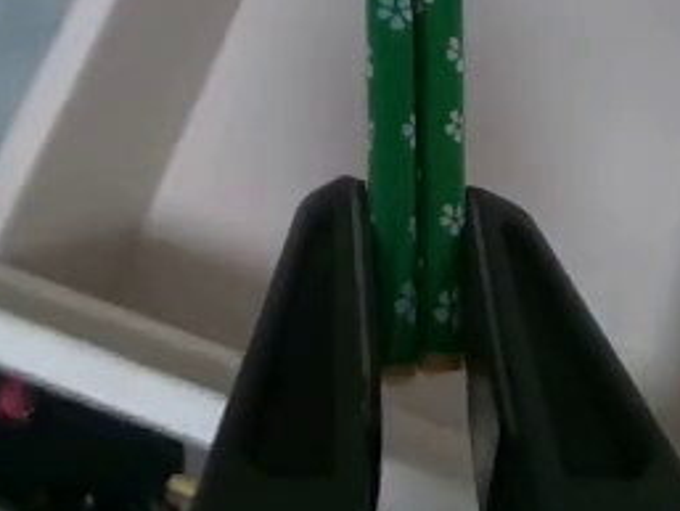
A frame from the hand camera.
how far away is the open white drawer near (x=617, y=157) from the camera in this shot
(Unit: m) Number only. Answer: 0.505
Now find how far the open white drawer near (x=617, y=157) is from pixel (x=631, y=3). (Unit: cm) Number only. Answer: 9.1
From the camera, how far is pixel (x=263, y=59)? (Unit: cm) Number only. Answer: 52.7
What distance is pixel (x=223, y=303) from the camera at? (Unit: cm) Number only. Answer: 49.0
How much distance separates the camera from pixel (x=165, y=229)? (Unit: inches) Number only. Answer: 19.9
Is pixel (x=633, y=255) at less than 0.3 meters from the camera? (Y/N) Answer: N
